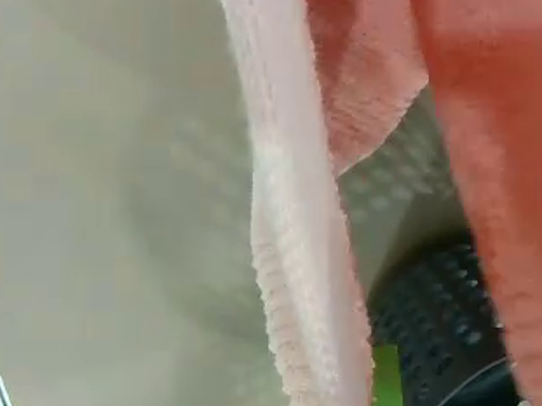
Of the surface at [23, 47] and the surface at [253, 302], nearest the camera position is the surface at [23, 47].
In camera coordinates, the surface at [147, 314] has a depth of 51.9 centimetres.
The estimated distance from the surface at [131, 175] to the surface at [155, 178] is 1.9 centimetres.
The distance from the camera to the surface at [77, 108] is 45.6 centimetres.
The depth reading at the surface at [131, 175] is 47.8 centimetres.
